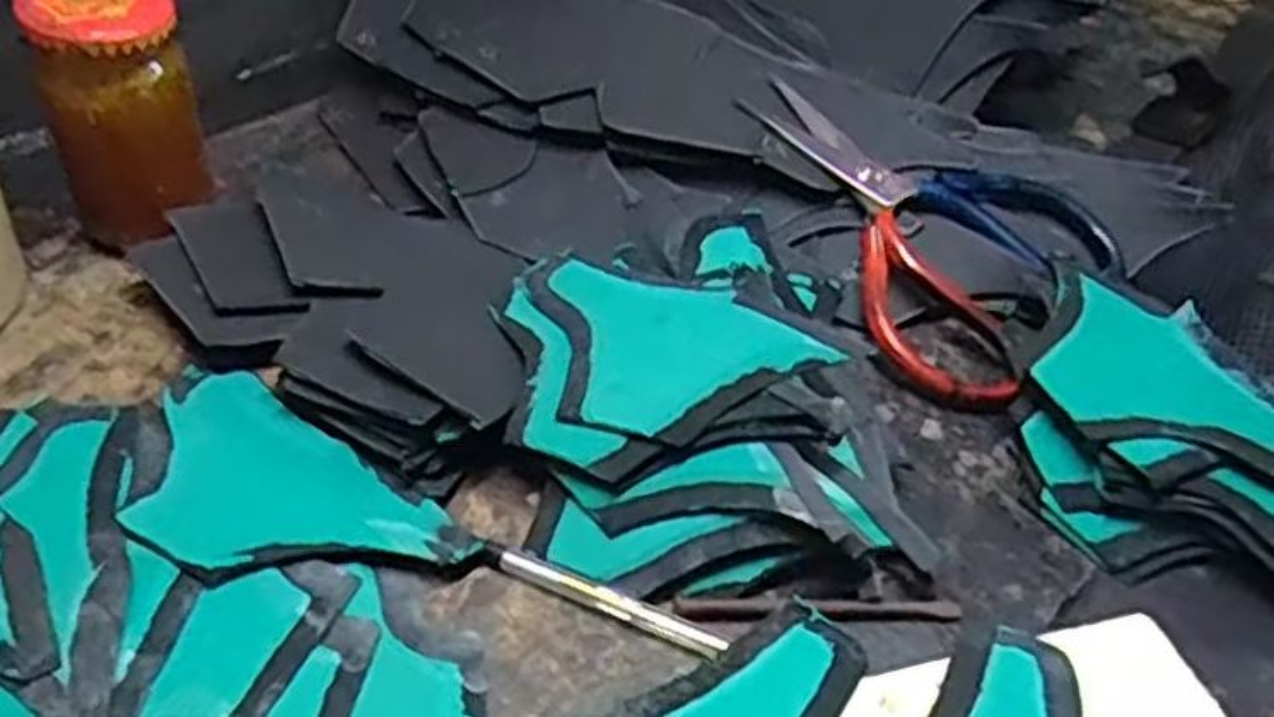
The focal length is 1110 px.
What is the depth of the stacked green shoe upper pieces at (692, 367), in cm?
42.8
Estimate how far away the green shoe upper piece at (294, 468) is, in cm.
39.9
